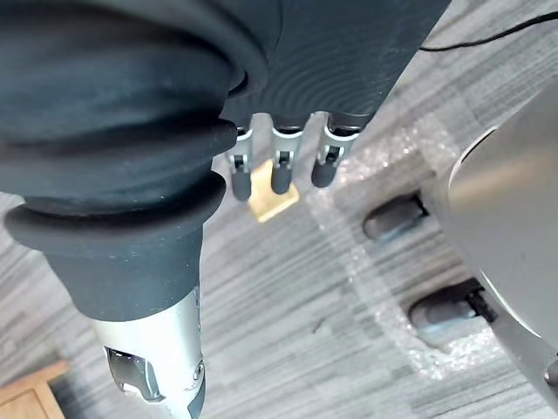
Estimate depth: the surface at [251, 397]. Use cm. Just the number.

68.9

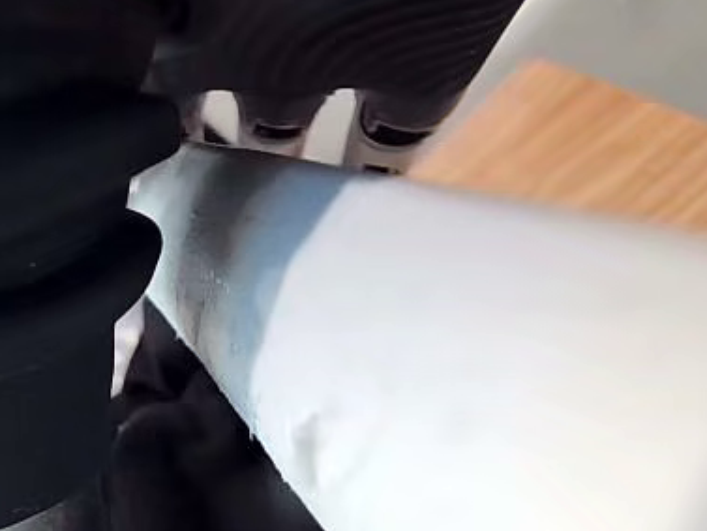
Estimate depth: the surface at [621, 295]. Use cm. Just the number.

5.4

